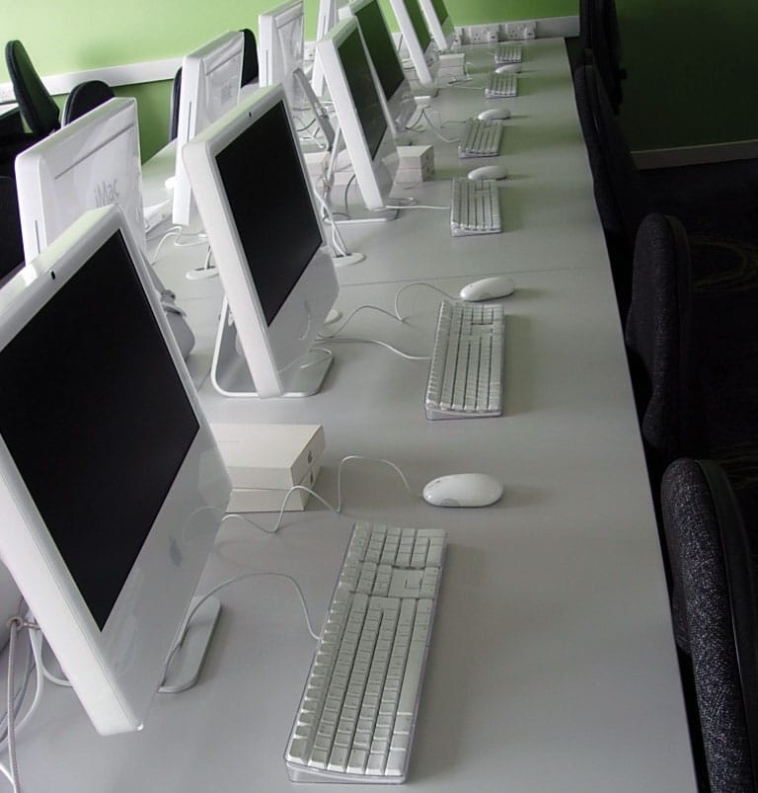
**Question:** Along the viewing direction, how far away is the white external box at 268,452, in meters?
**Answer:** 2.155 m

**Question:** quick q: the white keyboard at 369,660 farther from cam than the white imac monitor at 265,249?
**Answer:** no

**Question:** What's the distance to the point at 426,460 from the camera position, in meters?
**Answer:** 2.208 m

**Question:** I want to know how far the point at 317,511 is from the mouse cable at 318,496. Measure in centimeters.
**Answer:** 2.8 cm

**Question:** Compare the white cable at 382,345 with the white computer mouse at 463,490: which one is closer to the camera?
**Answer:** the white computer mouse

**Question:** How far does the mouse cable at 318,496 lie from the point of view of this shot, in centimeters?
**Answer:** 211.8 cm

